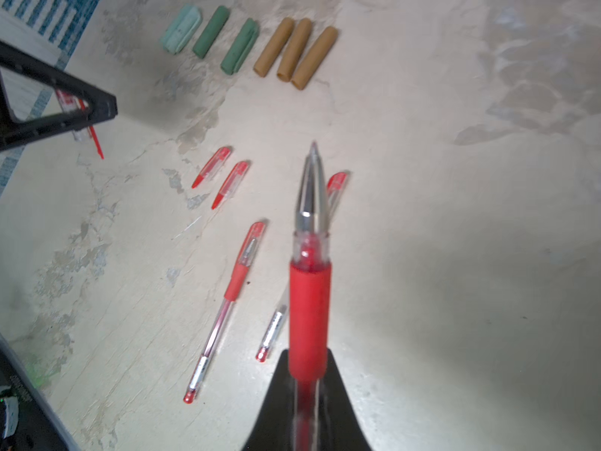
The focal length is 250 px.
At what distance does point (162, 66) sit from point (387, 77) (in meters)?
0.277

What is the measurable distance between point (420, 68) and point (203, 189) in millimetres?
218

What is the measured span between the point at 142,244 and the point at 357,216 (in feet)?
0.738

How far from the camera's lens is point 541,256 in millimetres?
152

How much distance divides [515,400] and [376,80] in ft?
0.747

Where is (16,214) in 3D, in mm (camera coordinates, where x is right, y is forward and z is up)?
(-405, 370, 15)

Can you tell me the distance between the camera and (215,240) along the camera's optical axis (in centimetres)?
24.0

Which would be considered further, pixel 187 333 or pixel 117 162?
pixel 117 162

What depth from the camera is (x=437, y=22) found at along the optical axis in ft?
0.669

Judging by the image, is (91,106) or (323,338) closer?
(323,338)

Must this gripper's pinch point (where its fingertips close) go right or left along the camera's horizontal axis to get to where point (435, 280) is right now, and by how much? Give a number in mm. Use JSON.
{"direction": "right", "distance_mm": 90}

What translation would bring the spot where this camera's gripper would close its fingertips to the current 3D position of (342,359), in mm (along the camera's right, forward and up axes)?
(29, 86, -40)

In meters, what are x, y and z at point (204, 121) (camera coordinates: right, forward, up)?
(-0.103, 0.275, 0.104)

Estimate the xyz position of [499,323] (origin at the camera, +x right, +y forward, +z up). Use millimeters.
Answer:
(122, 154, -56)

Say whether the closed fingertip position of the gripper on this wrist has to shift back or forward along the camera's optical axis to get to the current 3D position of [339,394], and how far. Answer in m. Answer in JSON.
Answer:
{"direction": "back", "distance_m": 0.024}

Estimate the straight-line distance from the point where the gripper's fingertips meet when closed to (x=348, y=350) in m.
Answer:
0.098

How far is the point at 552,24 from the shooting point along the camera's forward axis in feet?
0.570

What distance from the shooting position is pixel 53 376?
0.280 meters

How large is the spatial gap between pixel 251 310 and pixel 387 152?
0.532ft

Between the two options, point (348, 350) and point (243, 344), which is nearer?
point (348, 350)

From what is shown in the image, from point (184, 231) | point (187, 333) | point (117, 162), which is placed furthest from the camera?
point (117, 162)

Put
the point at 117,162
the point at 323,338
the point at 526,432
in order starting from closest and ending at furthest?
the point at 323,338 → the point at 526,432 → the point at 117,162

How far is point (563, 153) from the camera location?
0.158 m

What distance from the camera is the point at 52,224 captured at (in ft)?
1.100

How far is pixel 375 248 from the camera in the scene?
187 mm

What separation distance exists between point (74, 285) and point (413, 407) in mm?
360

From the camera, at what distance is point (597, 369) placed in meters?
0.135
